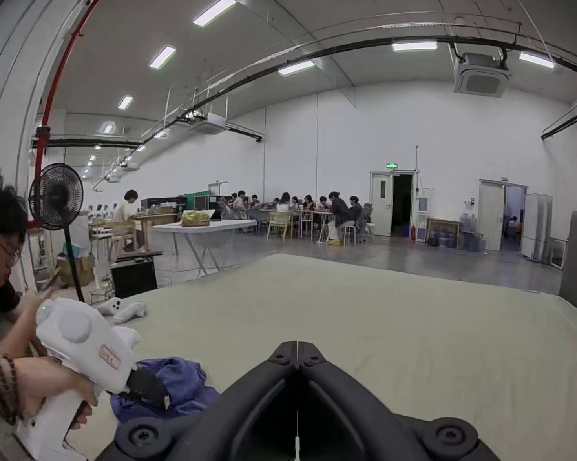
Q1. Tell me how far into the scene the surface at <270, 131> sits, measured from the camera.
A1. From where the picture was taken, the surface at <270, 131> is about 8817 millimetres away.

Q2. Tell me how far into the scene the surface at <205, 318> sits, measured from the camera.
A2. From where the picture was taken, the surface at <205, 318> is about 650 millimetres away.

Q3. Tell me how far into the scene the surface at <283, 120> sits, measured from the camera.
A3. From where the picture was taken, the surface at <283, 120> is about 8427 millimetres away.

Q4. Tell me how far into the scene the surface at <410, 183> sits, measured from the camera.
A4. From where the picture was taken, the surface at <410, 183> is about 6380 millimetres away.

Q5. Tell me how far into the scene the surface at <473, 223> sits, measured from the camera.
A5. From where the picture was taken, the surface at <473, 223> is about 4852 millimetres away.

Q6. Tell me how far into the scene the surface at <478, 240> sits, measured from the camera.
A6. From where the picture was taken, the surface at <478, 240> is about 4522 millimetres away.

